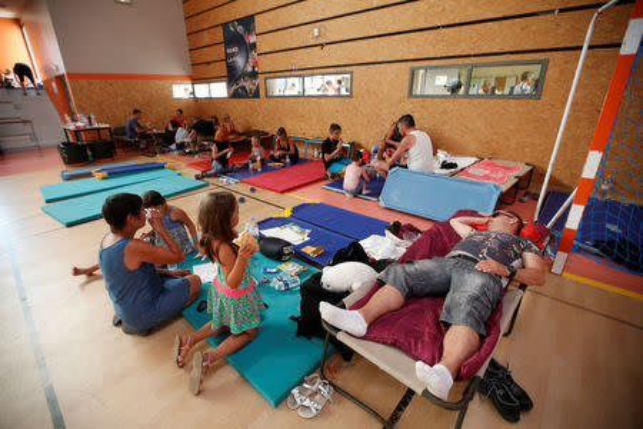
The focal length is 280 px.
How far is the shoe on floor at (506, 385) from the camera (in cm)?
172.7
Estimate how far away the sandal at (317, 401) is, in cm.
170.0
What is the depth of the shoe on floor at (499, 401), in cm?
167.3
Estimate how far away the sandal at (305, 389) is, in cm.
175.2
